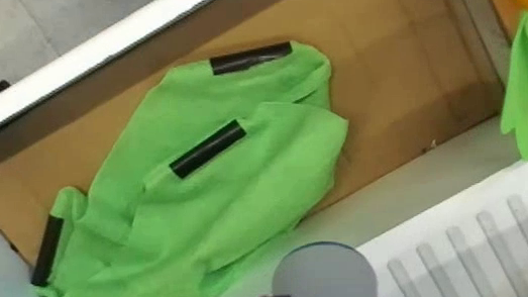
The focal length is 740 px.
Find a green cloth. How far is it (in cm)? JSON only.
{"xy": [163, 233], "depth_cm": 44.9}
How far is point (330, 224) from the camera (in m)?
0.443
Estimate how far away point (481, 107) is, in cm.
47.0
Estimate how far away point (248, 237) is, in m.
0.422
